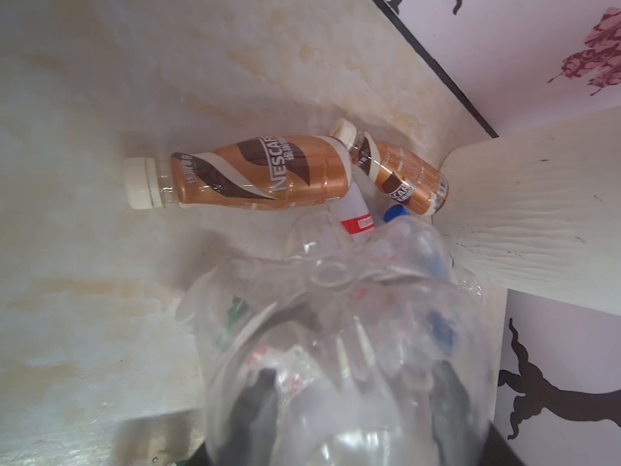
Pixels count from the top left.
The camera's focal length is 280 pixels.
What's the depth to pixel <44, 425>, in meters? about 0.204 m
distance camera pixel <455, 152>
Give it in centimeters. about 43.8 cm
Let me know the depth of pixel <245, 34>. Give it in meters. about 0.256 m
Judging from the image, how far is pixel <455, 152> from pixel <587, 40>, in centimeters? about 23.7 cm
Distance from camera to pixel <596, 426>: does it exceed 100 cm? no
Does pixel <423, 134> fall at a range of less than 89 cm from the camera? yes
